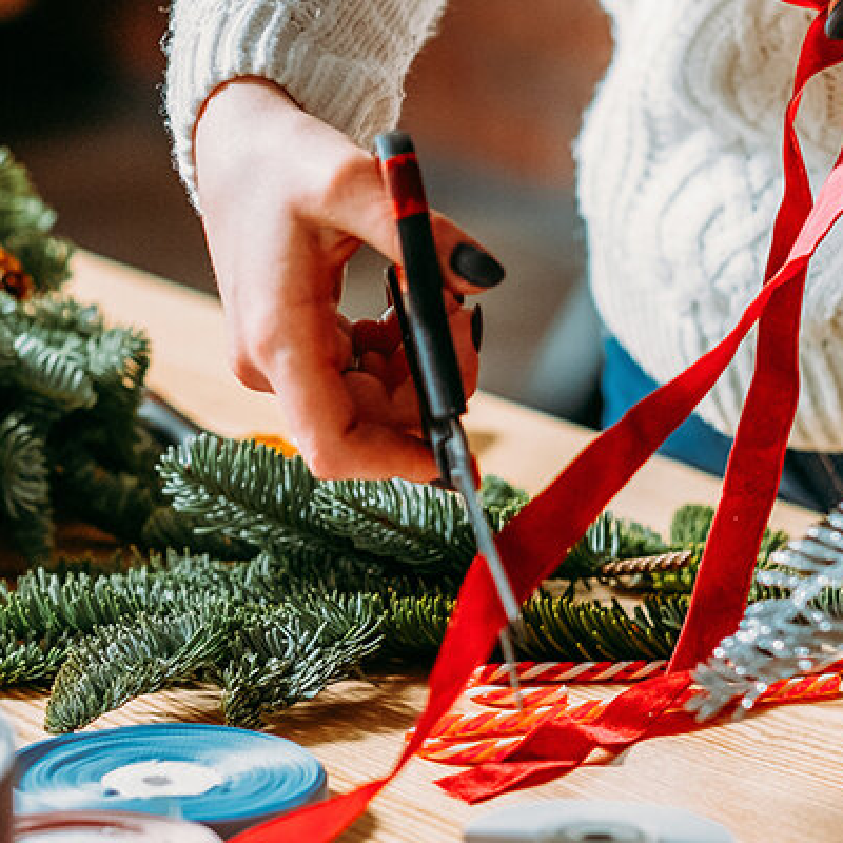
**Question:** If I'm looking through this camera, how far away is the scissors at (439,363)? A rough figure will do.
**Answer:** 0.89 meters.

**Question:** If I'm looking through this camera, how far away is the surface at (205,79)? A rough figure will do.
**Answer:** 1.03 meters.

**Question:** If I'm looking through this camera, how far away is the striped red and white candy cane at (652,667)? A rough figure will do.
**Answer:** 1.03 meters.

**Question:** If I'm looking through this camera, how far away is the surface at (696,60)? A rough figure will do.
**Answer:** 1.25 meters.

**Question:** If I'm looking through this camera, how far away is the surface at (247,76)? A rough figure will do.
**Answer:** 1.02 meters.

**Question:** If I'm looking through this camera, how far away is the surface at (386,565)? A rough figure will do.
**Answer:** 1.10 meters.

